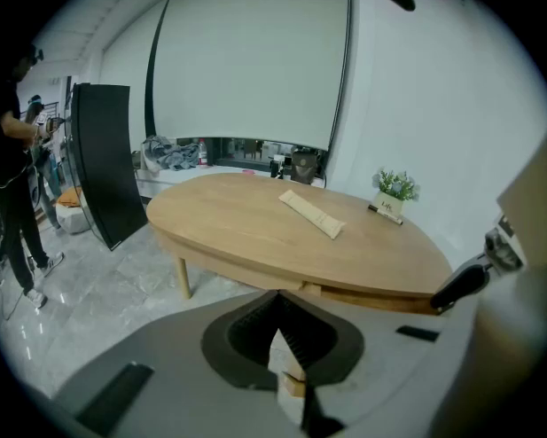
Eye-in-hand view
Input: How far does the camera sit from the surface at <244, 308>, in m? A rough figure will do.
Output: 0.08 meters
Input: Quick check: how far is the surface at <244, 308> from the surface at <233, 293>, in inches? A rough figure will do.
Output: 23 inches
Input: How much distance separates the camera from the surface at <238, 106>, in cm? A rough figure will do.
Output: 74 centimeters
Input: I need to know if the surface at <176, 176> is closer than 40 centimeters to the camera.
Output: no
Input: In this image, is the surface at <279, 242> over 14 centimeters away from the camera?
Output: yes
